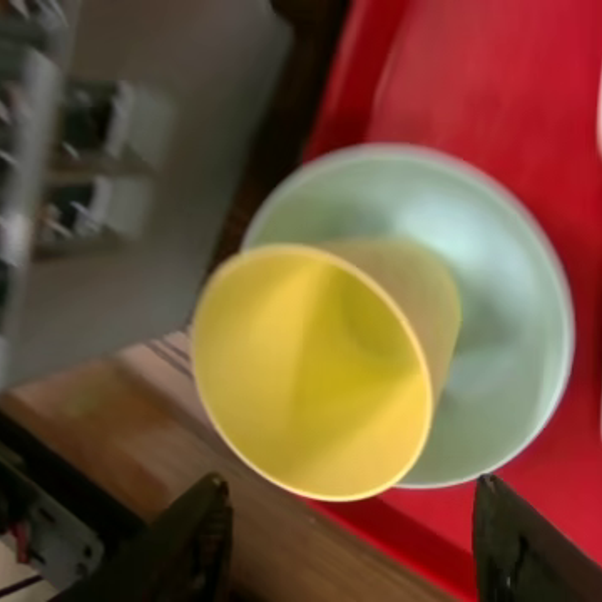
**how much left or right till im lined up with the red tray at 465,76
In mm, please.**
41 millimetres to the right, roughly.

**From the tips of the fingers, how far forward along the approach axis is the red tray at 465,76 (mm)?**
142 millimetres forward.

**Looking at the image, how far left or right of the fingertips is the pale blue-green bowl at 392,191 (mm)?**
Maybe 14 millimetres to the right.

**gripper pushed 200 millimetres where it points... still short of the pale blue-green bowl at 392,191? (Y/N)**
N

**Homework: given the wrist camera view, must the robot's hand move up or down to point directly at the red tray at 465,76?**
Up in the wrist-cam view.

